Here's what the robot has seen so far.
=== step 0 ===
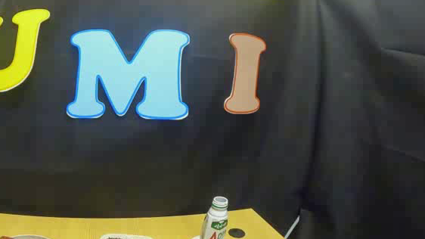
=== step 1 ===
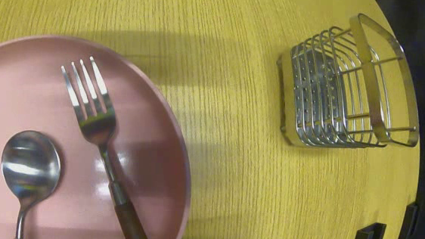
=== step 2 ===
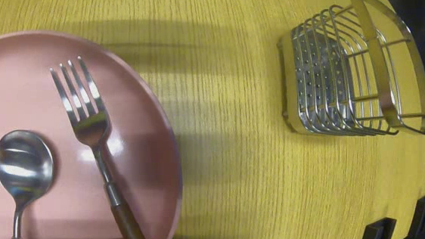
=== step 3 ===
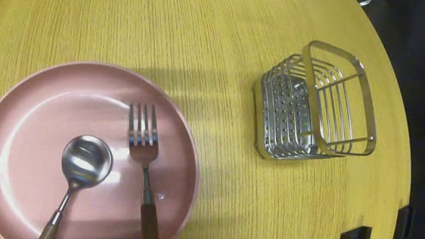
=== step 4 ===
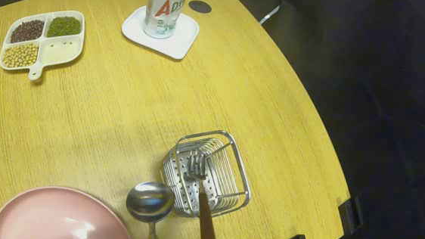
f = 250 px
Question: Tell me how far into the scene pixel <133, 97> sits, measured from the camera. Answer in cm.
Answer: 37.2 cm

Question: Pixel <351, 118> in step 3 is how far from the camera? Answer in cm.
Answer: 31.9 cm

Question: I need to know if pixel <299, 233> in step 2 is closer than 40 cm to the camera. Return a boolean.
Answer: true

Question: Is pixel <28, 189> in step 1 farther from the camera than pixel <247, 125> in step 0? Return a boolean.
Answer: false

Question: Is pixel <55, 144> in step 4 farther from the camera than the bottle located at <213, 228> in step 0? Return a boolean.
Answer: false

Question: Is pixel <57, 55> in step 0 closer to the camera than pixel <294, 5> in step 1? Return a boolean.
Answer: false

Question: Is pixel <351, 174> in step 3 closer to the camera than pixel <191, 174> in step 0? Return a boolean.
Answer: true

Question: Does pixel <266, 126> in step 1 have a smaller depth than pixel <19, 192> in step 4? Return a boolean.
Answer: true

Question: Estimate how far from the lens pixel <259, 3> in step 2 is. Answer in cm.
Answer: 21.3 cm

